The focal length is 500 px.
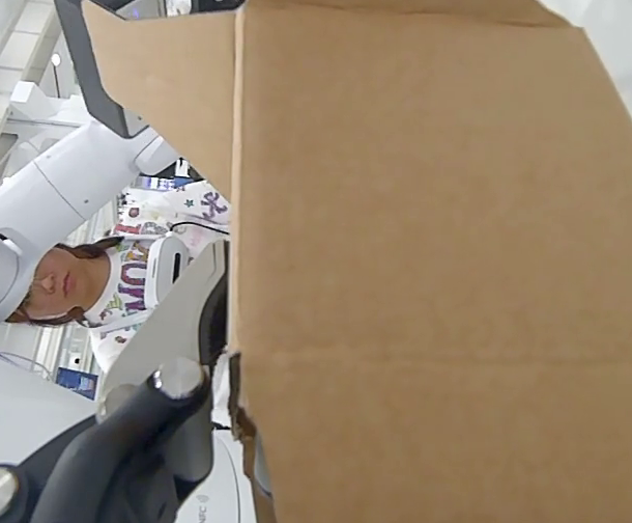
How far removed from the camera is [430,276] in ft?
0.251

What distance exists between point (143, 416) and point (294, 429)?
0.028 meters

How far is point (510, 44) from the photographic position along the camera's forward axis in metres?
0.107

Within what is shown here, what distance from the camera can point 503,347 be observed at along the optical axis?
0.073 metres

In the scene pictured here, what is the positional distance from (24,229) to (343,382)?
0.543 meters

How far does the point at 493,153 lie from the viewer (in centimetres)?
9.1

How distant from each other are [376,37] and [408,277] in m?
0.054

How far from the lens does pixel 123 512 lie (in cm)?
6.7

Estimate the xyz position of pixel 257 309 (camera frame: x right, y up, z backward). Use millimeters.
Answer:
(-9, -7, -70)

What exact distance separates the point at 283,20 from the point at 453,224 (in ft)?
0.181

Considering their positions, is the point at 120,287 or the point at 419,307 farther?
the point at 120,287

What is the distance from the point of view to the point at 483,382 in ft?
0.229

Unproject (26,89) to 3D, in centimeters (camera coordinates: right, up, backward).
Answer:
(-351.0, 208.8, -548.6)

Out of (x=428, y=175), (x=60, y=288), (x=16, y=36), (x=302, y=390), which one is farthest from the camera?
(x=16, y=36)

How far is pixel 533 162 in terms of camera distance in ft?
0.303

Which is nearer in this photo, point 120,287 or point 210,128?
point 210,128

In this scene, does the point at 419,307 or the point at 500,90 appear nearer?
the point at 419,307

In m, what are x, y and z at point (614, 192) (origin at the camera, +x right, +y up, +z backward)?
(0.054, 0.013, -0.093)

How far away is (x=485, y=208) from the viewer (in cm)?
8.5

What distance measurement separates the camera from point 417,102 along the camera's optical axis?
9.4cm

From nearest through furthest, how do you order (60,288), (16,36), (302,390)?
(302,390) → (60,288) → (16,36)

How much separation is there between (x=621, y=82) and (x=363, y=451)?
0.295 m
